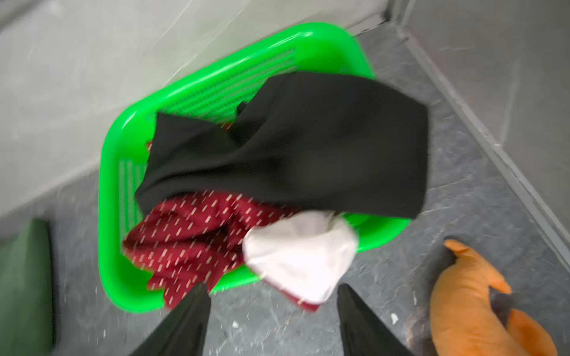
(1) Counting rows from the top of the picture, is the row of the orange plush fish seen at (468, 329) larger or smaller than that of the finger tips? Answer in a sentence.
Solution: The row number is larger for the orange plush fish seen at (468, 329).
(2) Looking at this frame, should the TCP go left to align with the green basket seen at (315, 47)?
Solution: no
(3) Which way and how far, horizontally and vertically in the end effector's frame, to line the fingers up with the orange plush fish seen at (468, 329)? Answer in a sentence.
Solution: In the tool frame, pointing the fingers straight at the orange plush fish seen at (468, 329) calls for a shift of 18.2 centimetres to the right and 11.6 centimetres down.
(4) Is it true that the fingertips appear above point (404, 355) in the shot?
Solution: Yes.
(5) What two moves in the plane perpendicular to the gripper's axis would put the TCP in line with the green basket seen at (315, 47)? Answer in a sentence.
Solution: To center the green basket seen at (315, 47) on the tool axis, the gripper moves 5.2 centimetres to the right and 11.4 centimetres up.
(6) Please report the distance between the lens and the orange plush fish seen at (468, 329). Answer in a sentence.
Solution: The camera depth at the orange plush fish seen at (468, 329) is 18.9 centimetres.
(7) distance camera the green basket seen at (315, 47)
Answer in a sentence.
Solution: In camera coordinates, the green basket seen at (315, 47) has a depth of 26.4 centimetres.
